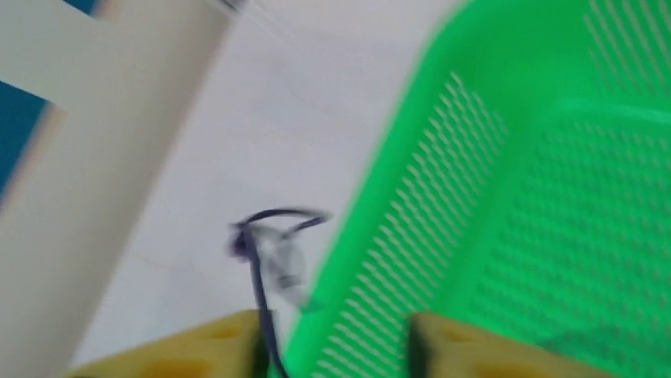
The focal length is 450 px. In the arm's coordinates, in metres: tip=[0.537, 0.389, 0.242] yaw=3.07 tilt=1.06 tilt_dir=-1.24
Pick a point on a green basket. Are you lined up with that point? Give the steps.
Green basket: pixel (526, 208)
Going straight down, the gripper lands at: (551, 371)
Error right in the picture: about 0.003 m
Error up in the picture: about 0.094 m
Picture right, in the arm's axes = (cos(yaw), sin(yaw)) = (cos(3.07), sin(3.07)) = (-0.997, 0.072)
Picture up, in the arm's axes = (-sin(yaw), cos(yaw)) = (-0.072, -0.997)
Move = error right * picture right + error up * picture up = 0.003 * (-0.997, 0.072) + 0.094 * (-0.072, -0.997) = (-0.010, -0.094) m
Goal = tip + move = (0.537, 0.389) + (-0.010, -0.094) = (0.527, 0.295) m
Distance to move = sqrt((-0.010)^2 + (-0.094)^2) = 0.095 m
Lined up (within 0.02 m)? 0.095 >= 0.02, so no
